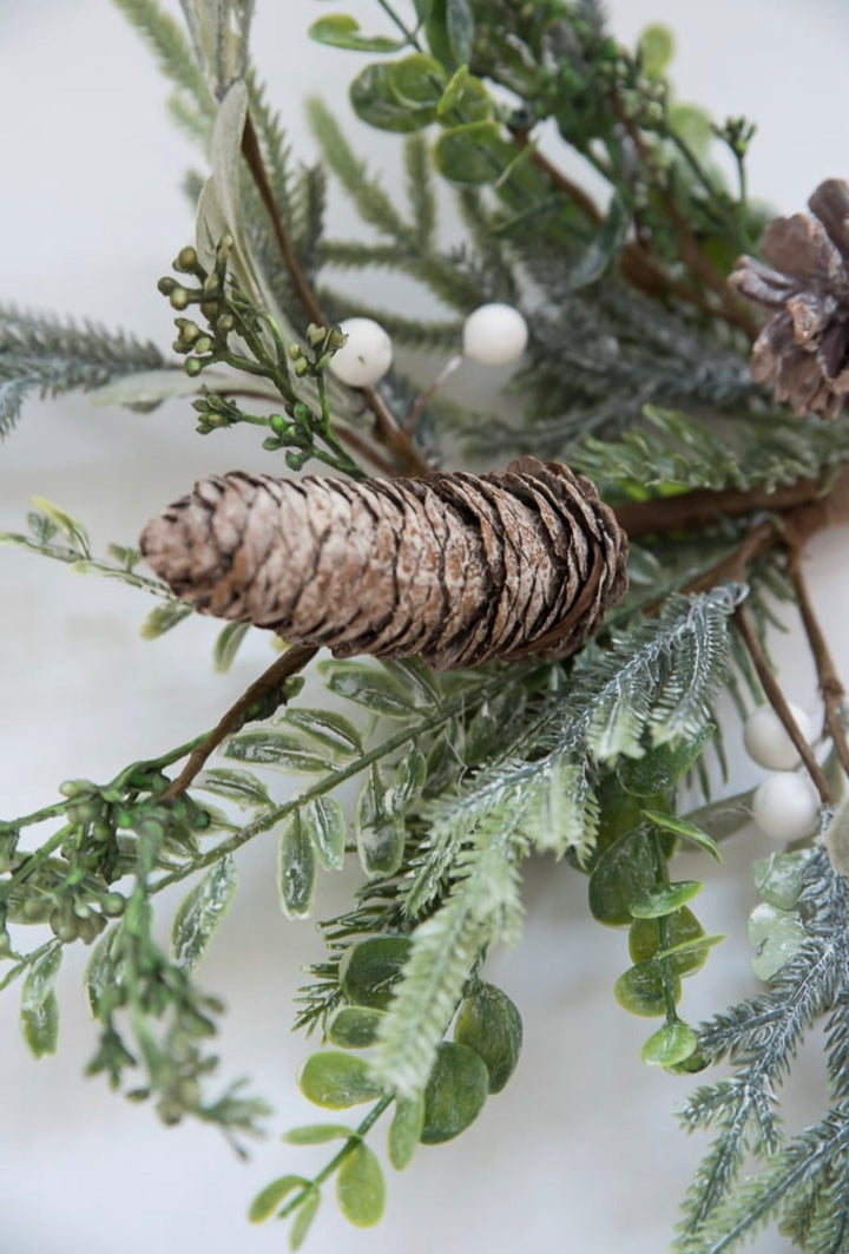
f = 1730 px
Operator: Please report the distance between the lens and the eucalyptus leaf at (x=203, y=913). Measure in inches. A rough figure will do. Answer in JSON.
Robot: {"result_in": 13}
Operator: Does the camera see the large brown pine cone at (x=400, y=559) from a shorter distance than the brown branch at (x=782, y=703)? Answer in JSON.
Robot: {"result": true}
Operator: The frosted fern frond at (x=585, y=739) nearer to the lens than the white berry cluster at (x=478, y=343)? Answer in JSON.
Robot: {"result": true}
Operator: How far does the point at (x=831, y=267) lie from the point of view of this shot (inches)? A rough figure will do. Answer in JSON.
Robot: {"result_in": 14}
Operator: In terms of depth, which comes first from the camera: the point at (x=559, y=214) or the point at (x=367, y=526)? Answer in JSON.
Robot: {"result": "point at (x=367, y=526)"}
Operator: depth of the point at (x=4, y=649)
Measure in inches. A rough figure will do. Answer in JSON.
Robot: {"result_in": 16}
